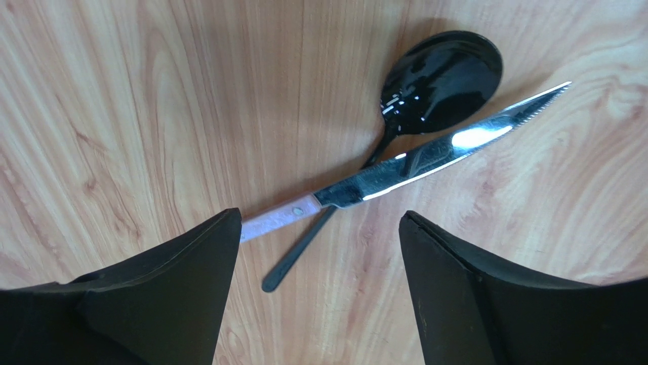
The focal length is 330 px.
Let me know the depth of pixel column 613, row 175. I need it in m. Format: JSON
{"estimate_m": 0.150}
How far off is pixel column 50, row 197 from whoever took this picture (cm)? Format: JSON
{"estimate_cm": 22.4}
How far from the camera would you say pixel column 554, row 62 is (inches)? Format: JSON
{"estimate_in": 5.0}
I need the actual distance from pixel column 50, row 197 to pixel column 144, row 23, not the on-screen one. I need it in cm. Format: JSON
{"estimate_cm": 15.7}
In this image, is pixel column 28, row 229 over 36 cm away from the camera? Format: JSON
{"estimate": false}
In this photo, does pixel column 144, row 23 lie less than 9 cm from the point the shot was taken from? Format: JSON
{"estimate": false}
